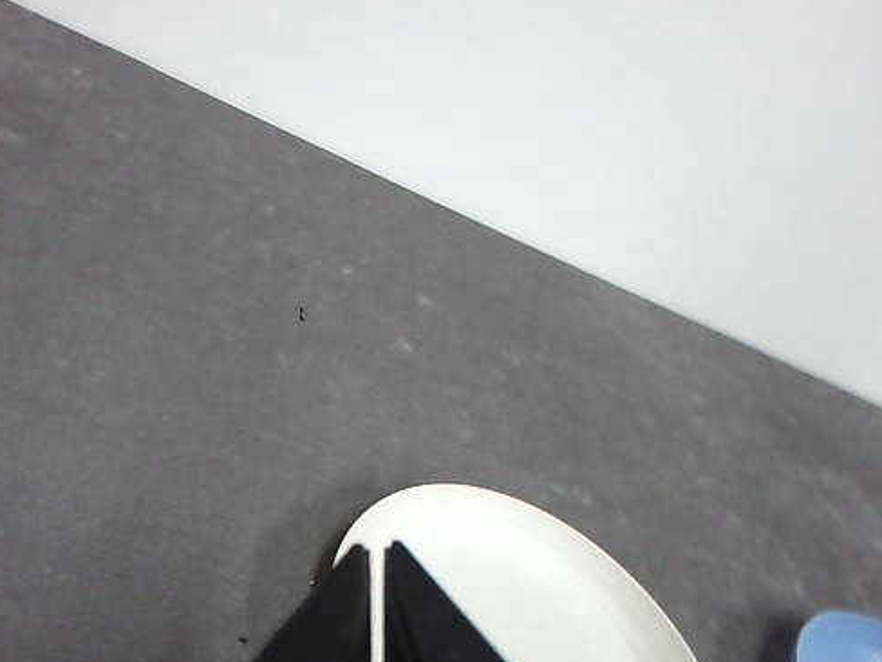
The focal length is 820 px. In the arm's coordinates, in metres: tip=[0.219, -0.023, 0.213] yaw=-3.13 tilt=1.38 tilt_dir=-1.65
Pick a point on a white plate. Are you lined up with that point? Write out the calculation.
White plate: at (552, 603)
Spot straight below the gripper: below the image
Gap right in the image ≈ 0.178 m
Gap up in the image ≈ 0.203 m
Image right, in the arm's axes = (cos(yaw), sin(yaw)) = (cos(-3.13), sin(-3.13)) = (-1.000, -0.012)
Image up, in the arm's axes = (-sin(yaw), cos(yaw)) = (0.012, -1.000)
Move = gap right × image right + gap up × image up = 0.178 × (-1.000, -0.012) + 0.203 × (0.012, -1.000) = (-0.176, -0.205) m
Goal = tip + move = (0.219, -0.023) + (-0.176, -0.205) = (0.043, -0.228) m
Length of the move = √((-0.176)² + (-0.205)²) = 0.270 m
Lined up (within 0.02 m)? 0.270 ≥ 0.02, so no
